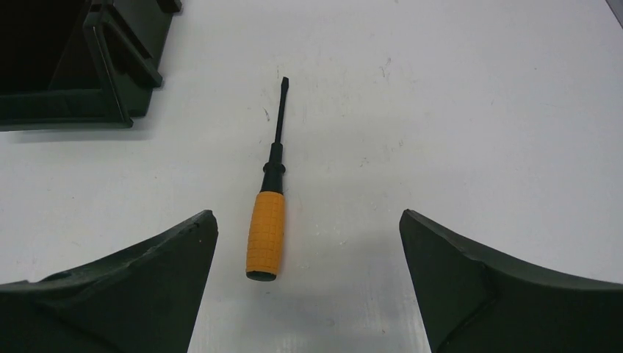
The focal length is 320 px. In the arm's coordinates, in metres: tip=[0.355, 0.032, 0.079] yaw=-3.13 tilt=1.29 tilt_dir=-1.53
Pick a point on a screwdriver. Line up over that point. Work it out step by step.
Screwdriver: pixel (264, 245)
Where the gripper would land: (319, 243)
Gap right in the image ≈ -0.031 m
Gap up in the image ≈ -0.006 m
Image right, in the arm's axes = (cos(yaw), sin(yaw)) = (cos(-3.13), sin(-3.13)) = (-1.000, -0.012)
Image up, in the arm's axes = (-sin(yaw), cos(yaw)) = (0.012, -1.000)
Move = gap right · image right + gap up · image up = -0.031 · (-1.000, -0.012) + (-0.006) · (0.012, -1.000) = (0.031, 0.006) m
Target = tip + move = (0.355, 0.032) + (0.031, 0.006) = (0.386, 0.038) m
Distance to move = √(0.031² + 0.006²) = 0.032 m
Lined up to begin with (within 0.02 m)? 0.032 ≥ 0.02, so no
